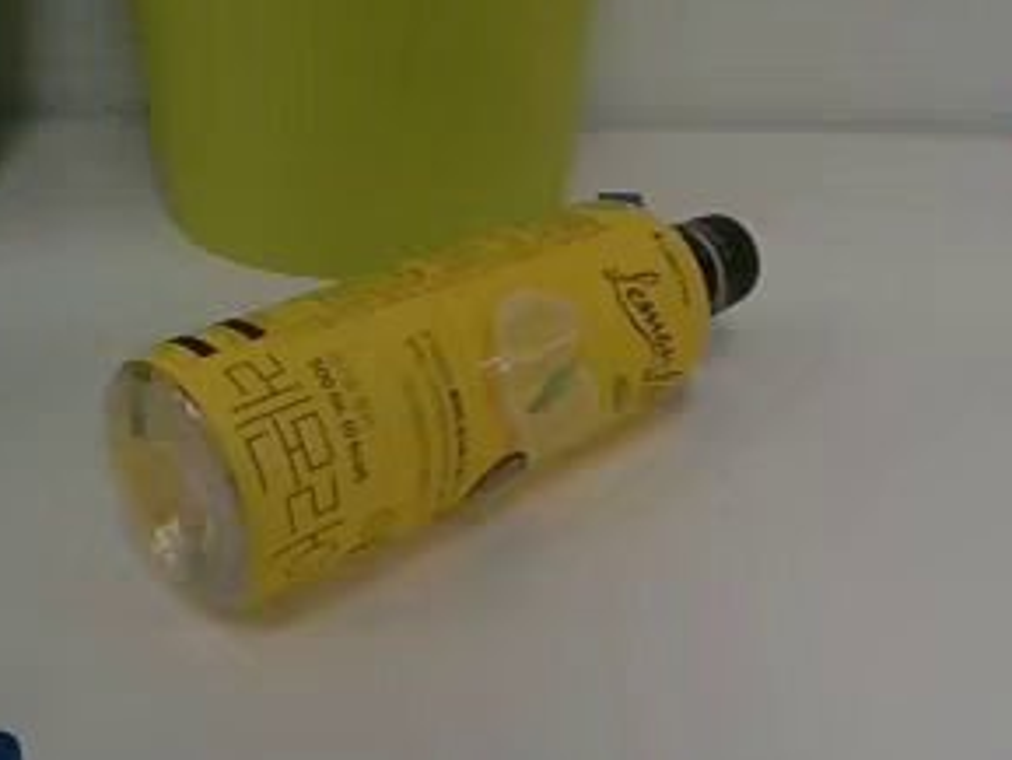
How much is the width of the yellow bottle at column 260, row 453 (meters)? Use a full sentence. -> A gripper closing on the yellow bottle at column 260, row 453 needs an opening of about 0.057 meters.
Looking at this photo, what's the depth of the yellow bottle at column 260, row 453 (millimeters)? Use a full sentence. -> The camera sees the yellow bottle at column 260, row 453 at a depth of 294 millimeters.
